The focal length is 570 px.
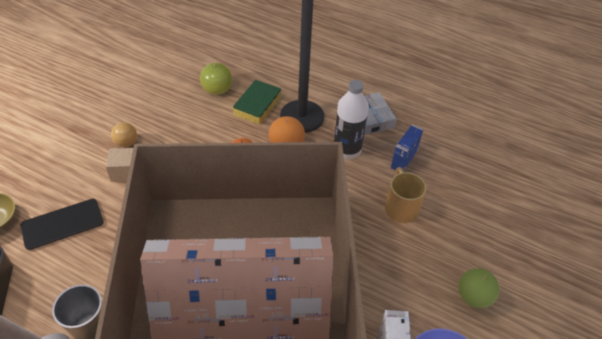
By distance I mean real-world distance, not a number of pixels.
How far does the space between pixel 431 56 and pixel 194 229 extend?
82.9 cm

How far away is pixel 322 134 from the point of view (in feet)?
4.461

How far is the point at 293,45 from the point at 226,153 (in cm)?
58.1

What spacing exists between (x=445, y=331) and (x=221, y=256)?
417mm

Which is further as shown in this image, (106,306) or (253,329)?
(253,329)

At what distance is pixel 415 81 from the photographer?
4.919 ft

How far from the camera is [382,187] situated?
126.0 cm

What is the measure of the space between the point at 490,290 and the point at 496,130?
0.496 meters

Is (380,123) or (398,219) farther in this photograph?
(380,123)

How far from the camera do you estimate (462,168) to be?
1304 mm

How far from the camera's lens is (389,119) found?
1358mm

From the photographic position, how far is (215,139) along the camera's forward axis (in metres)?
1.338

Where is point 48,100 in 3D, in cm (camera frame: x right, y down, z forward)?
(-62.6, -17.0, 140.6)

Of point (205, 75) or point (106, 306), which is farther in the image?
point (205, 75)

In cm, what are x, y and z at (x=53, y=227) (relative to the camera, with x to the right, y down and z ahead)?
(-50.2, 11.6, 115.2)

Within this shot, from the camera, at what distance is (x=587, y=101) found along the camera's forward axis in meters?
1.469

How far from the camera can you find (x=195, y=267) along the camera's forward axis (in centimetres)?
90.8
